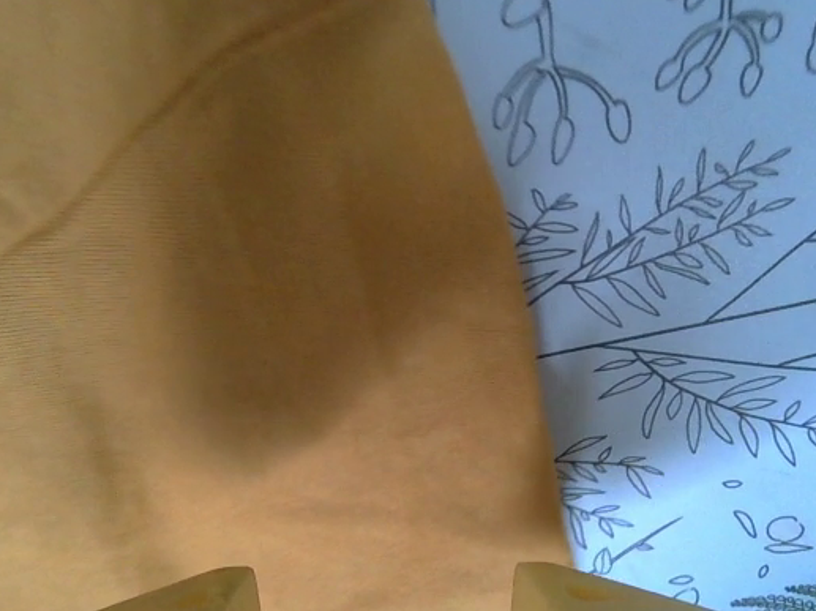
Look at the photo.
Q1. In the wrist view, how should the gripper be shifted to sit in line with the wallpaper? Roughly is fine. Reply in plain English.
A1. Depth aside, aligning with the wallpaper needs a move of 39 millimetres to the right and 65 millimetres up.

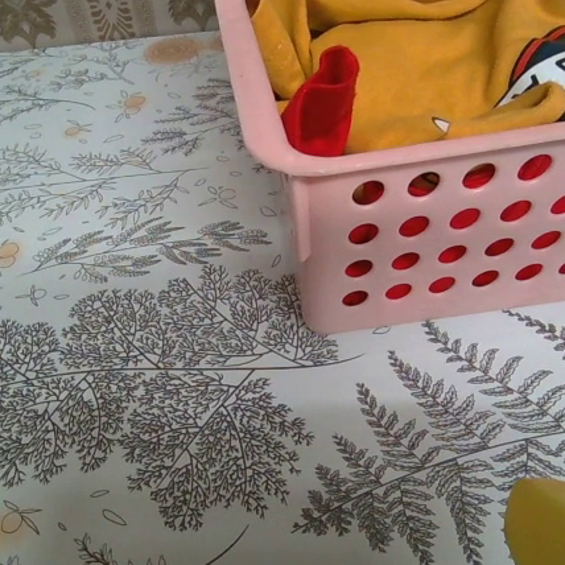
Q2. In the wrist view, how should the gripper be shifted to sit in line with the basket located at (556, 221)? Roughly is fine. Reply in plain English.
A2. Depth aside, aligning with the basket needs a move of 92 millimetres to the right and 32 millimetres up.

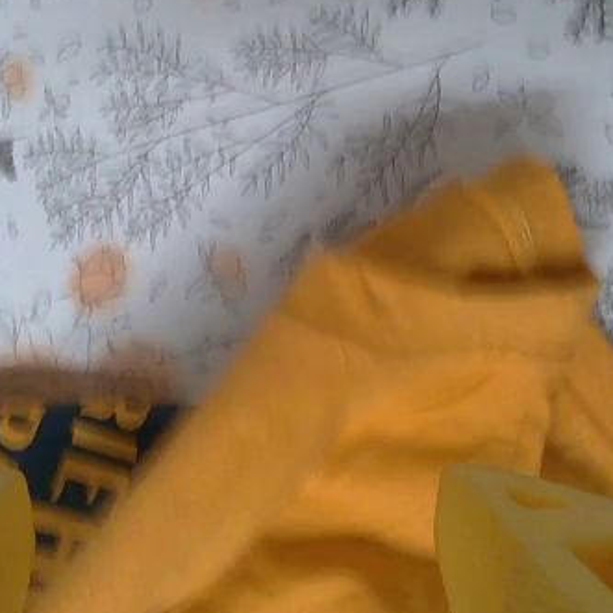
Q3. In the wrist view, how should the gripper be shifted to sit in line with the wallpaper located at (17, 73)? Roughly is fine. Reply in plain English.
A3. Depth aside, aligning with the wallpaper located at (17, 73) needs a move of 76 millimetres to the left and 10 millimetres up.

